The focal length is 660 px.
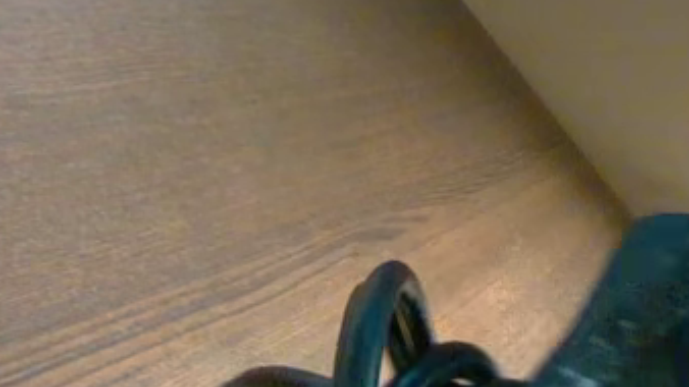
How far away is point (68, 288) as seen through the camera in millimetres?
355

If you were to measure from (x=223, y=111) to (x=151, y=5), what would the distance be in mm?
106

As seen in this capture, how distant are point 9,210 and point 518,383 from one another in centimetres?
31.1

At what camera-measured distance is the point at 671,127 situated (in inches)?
30.90

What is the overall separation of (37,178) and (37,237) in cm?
4.0

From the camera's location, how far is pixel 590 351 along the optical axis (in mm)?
144

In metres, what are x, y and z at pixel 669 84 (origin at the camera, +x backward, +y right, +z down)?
(-0.777, 0.389, -0.130)

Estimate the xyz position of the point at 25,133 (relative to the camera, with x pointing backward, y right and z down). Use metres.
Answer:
(-0.393, -0.187, -0.035)

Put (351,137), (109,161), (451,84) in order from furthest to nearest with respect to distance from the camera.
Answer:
(451,84) → (351,137) → (109,161)

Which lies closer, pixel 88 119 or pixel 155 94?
pixel 88 119

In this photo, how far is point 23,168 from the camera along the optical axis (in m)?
0.38

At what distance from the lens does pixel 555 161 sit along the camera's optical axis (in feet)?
2.58

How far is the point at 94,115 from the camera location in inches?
16.91

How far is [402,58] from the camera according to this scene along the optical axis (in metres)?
0.71

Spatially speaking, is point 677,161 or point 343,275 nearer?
point 343,275

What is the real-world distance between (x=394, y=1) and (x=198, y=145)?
402 mm

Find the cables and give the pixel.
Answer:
(378, 333)

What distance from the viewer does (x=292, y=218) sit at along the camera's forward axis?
479 millimetres
